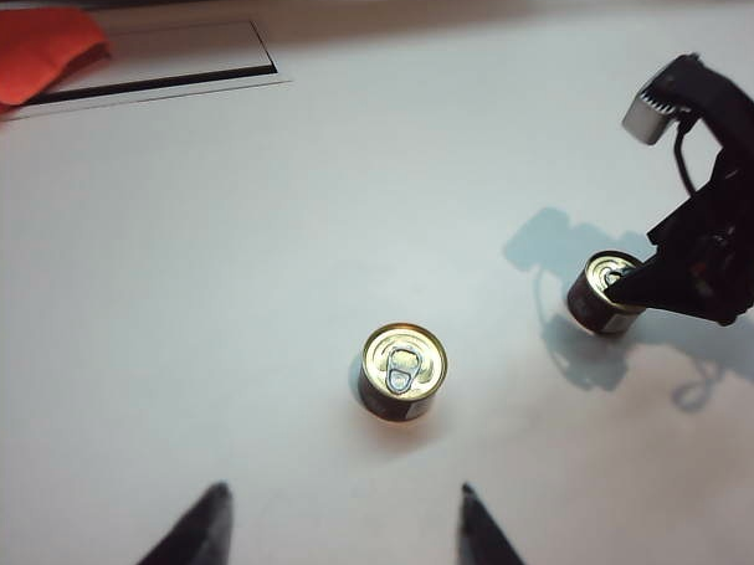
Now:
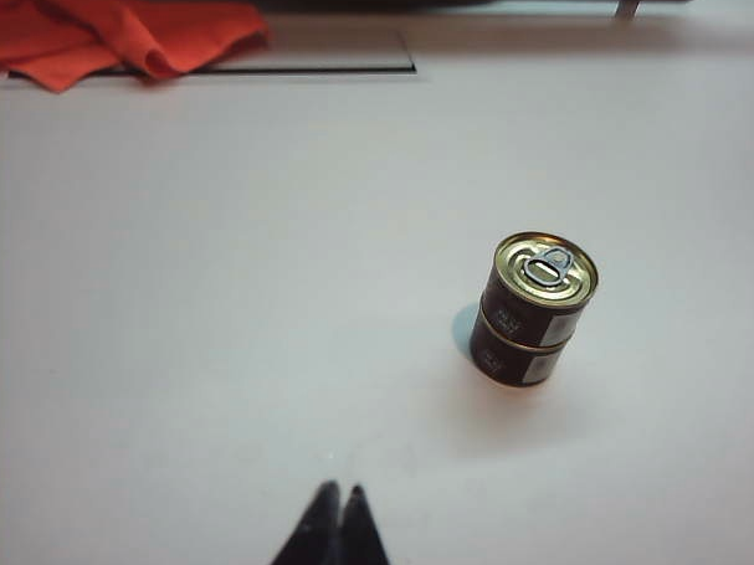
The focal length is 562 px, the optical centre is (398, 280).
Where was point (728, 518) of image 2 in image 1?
[579, 511]
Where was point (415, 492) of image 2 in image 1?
[319, 547]
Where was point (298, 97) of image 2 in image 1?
[154, 120]
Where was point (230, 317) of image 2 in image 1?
[120, 401]
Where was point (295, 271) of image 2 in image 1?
[179, 336]
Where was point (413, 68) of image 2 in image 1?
[273, 68]
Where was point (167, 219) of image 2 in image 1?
[33, 297]
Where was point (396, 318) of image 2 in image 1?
[286, 371]
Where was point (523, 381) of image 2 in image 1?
[405, 418]
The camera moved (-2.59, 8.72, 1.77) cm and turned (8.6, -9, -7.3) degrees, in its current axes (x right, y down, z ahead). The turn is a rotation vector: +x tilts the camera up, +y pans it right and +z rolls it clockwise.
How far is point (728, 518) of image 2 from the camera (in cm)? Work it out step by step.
In image 1: (579, 511)
Lens distortion: small
Without the rotation = (579, 511) rotated by (-8.6, 9, 7.3) degrees = (661, 668)
Disparity in y = 668 − 518 = 150 px
Pixels from centre = 668 − 280 = 388 px
Depth = (focal length × move down − pixels from centre × move ahead) ÷ disparity = (562 × 8.72 − 388 × 1.77) ÷ 150 = (4900.64 − 686.76) ÷ 150 = 4213.88 ÷ 150 = 28.1 cm
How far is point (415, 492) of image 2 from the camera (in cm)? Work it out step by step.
In image 1: (319, 547)
Lens distortion: small
Without the rotation = (319, 547) rotated by (-8.6, 9, 7.3) degrees = (364, 646)
Disparity in y = 646 − 492 = 154 px
Pixels from centre = 646 − 280 = 366 px
Depth = (focal length × move down − pixels from centre × move ahead) ÷ disparity = (562 × 8.72 − 366 × 1.77) ÷ 154 = (4900.64 − 647.82) ÷ 154 = 4252.82 ÷ 154 = 27.6 cm
